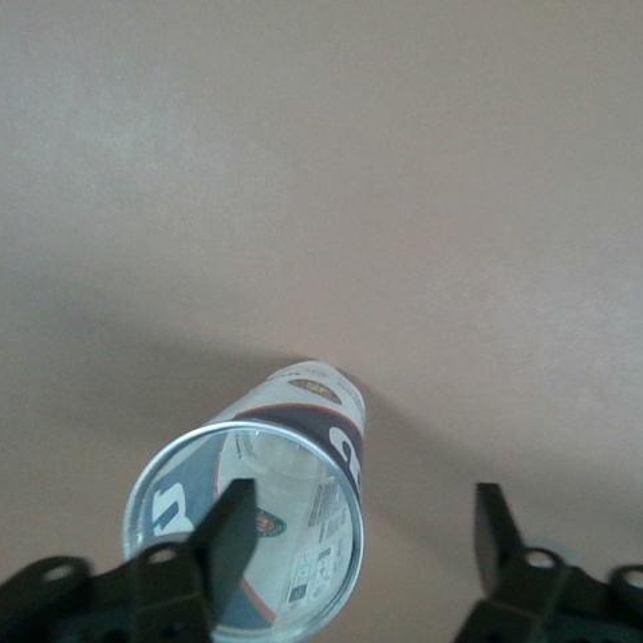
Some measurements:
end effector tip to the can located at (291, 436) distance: 0.044 meters
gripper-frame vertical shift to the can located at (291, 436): up 0.020 meters
